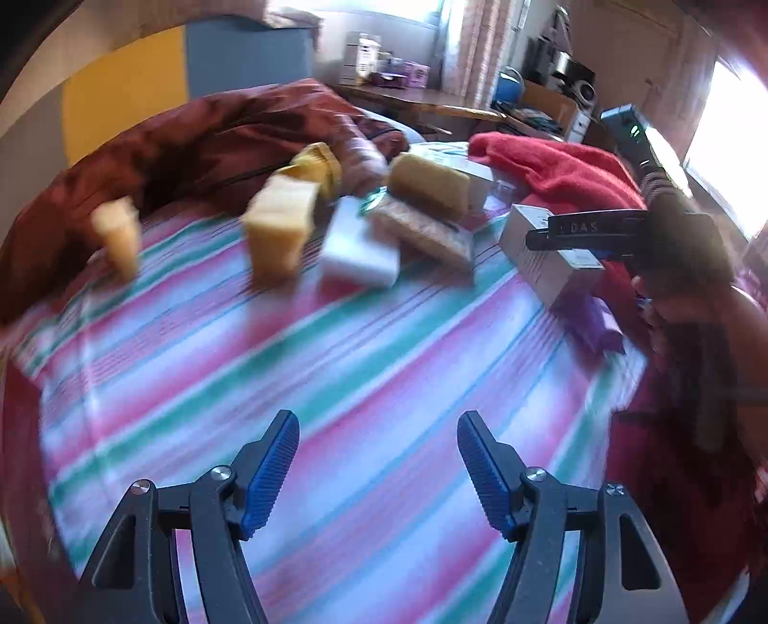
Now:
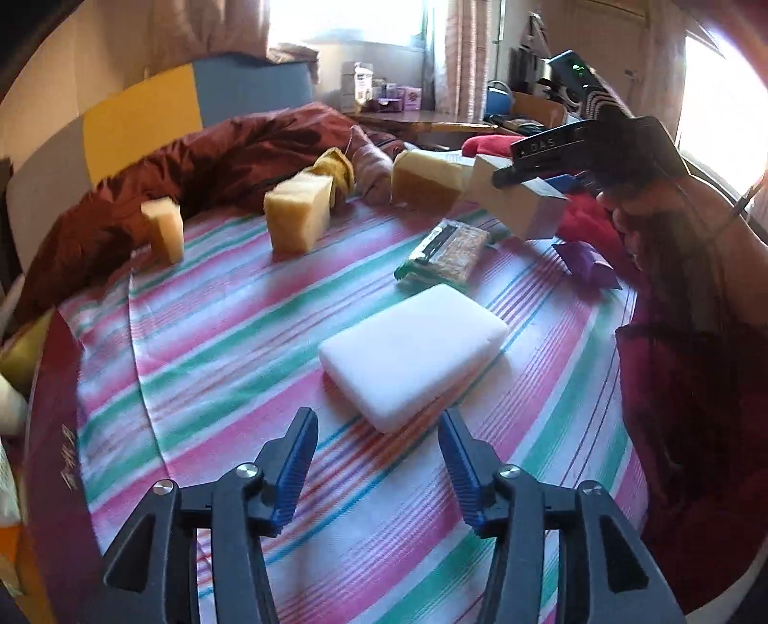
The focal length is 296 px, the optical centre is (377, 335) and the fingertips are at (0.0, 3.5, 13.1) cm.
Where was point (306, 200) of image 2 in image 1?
[293, 223]
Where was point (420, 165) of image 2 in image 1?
[421, 176]
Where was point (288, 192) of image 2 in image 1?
[270, 209]
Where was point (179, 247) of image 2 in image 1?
[135, 262]
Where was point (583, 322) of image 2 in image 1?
[578, 402]
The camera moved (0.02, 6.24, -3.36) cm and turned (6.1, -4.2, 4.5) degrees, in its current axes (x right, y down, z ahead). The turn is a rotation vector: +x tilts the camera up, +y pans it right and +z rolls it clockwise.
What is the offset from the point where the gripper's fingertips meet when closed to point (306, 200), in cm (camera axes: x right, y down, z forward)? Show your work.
In image 1: (293, 223)
Lens distortion: too large to triangulate
Estimated depth ≈ 20.9 cm
Right of the camera ≈ -5.5 cm
Down from the camera ≈ -10.5 cm
From the fingertips = (right, down, depth) − fingertips = (-5.5, -10.5, 20.9) − (0.0, 3.5, 13.1) = (-5.5, -14.0, 7.8) cm
Is that point where the fingertips would close? no
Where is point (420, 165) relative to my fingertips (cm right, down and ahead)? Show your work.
In image 1: (421, 176)
Lens distortion: too large to triangulate
Estimated depth ≈ 27.6 cm
Right of the camera ≈ 4.6 cm
Down from the camera ≈ -18.1 cm
From the fingertips = (right, down, depth) − fingertips = (4.6, -18.1, 27.6) − (0.0, 3.5, 13.1) = (4.6, -21.6, 14.5) cm
Is that point where the fingertips would close? no
